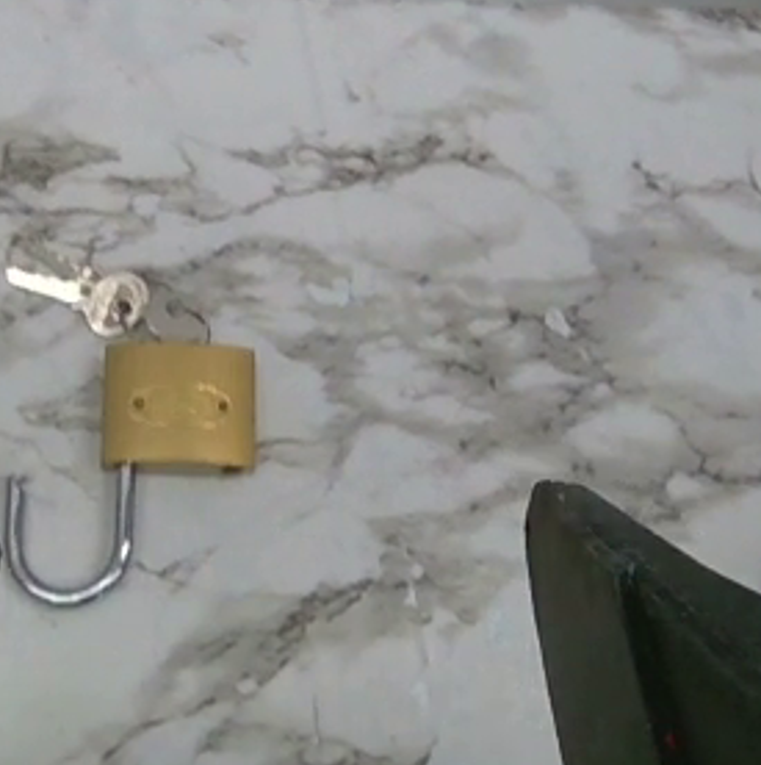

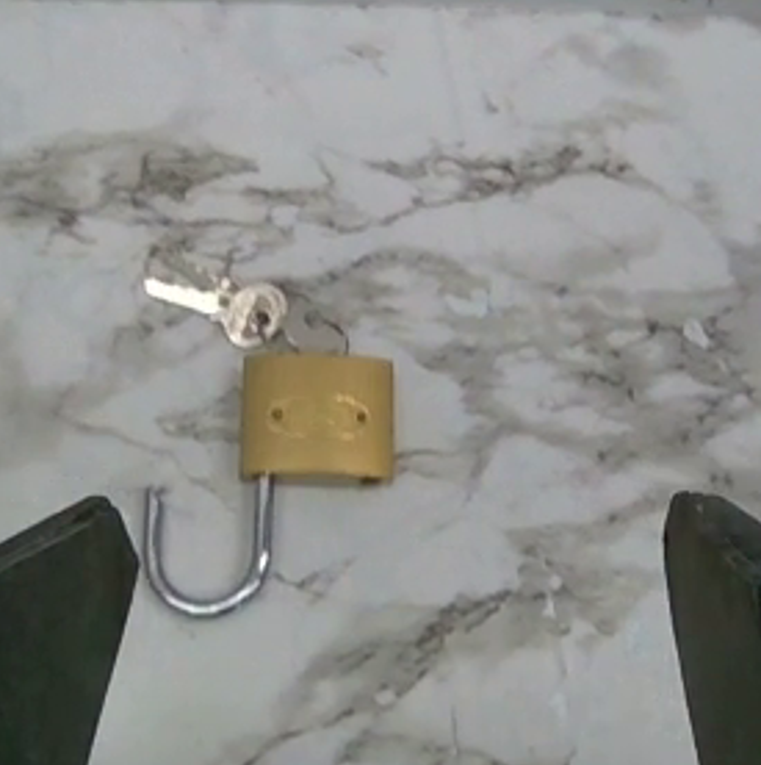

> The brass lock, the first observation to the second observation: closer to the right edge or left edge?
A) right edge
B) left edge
A) right edge
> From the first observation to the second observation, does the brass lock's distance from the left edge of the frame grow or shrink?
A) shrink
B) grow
B) grow
